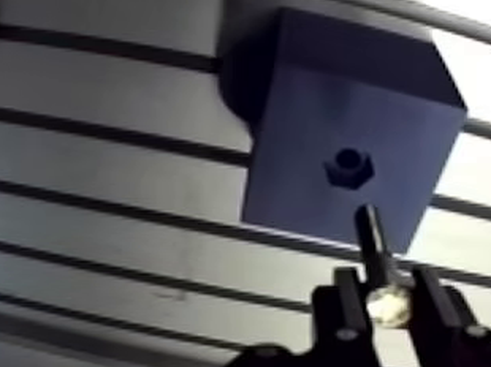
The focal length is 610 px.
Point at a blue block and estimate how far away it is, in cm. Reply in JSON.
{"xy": [306, 105], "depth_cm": 22.2}
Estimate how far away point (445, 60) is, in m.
0.277
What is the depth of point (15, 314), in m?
0.410
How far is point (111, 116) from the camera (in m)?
0.306
